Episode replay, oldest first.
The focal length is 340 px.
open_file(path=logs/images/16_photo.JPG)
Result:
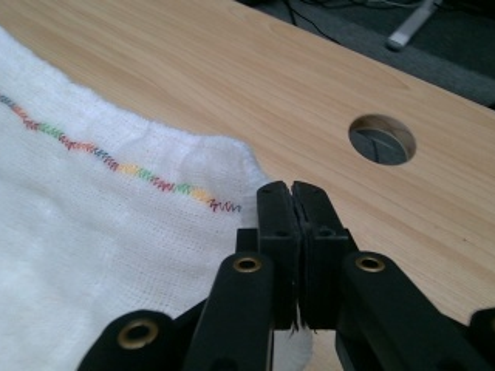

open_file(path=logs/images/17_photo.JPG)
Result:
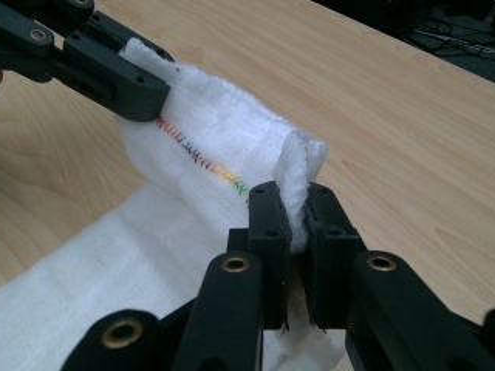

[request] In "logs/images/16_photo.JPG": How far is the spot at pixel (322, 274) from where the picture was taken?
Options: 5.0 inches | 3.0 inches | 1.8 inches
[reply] 3.0 inches
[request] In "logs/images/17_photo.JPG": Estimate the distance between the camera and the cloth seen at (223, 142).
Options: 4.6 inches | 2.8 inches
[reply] 4.6 inches
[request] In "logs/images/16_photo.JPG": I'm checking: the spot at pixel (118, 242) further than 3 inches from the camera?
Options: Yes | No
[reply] Yes
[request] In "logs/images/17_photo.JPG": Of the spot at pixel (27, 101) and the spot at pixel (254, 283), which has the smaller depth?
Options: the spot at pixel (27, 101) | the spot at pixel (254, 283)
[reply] the spot at pixel (254, 283)
